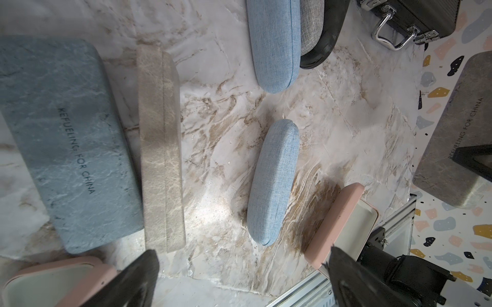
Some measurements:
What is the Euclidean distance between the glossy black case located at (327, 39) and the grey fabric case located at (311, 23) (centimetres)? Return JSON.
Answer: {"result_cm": 3.0}
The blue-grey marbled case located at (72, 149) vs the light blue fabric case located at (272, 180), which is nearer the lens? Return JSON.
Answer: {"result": "blue-grey marbled case"}
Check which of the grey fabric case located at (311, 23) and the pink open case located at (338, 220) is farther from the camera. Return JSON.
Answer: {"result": "pink open case"}
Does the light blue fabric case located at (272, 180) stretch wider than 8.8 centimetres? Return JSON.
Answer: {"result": false}
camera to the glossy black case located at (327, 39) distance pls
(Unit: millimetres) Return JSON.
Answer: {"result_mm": 209}
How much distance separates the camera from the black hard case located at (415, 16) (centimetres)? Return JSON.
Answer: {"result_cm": 31.9}
